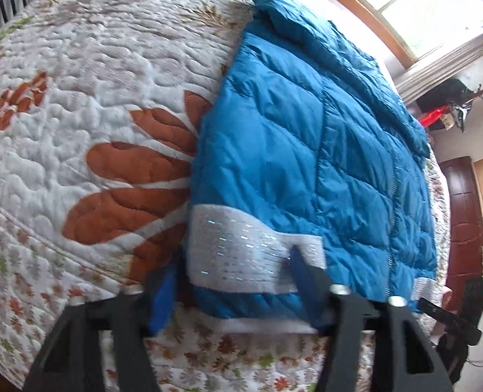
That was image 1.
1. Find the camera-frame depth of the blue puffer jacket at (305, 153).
Roughly 15.9 centimetres
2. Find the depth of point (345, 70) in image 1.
Roughly 23.1 centimetres
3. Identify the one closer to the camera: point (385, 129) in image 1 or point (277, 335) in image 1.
Point (277, 335) in image 1
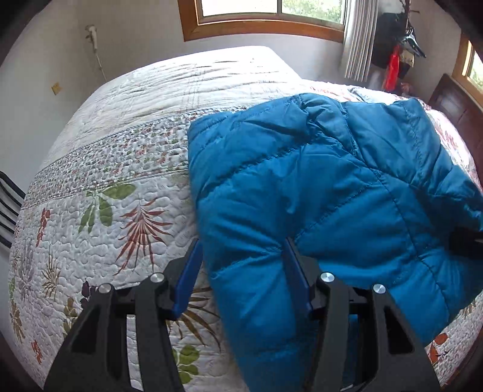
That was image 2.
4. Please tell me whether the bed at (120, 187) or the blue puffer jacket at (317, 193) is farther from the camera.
The bed
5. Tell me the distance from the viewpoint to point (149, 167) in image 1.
Roughly 12.9 centimetres
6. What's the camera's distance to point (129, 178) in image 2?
Roughly 27.3 centimetres
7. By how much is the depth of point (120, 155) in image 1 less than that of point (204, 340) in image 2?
2.9 centimetres
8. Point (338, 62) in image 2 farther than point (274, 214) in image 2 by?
Roughly 118.3 centimetres
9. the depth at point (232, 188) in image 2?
Roughly 15.3 centimetres
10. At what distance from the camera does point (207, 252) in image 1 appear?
Roughly 10.0 centimetres
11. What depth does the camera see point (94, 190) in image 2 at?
Roughly 26.9 centimetres
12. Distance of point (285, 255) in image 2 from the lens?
Roughly 11.5 centimetres
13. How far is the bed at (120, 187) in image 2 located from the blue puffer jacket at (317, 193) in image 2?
Roughly 29.5 centimetres
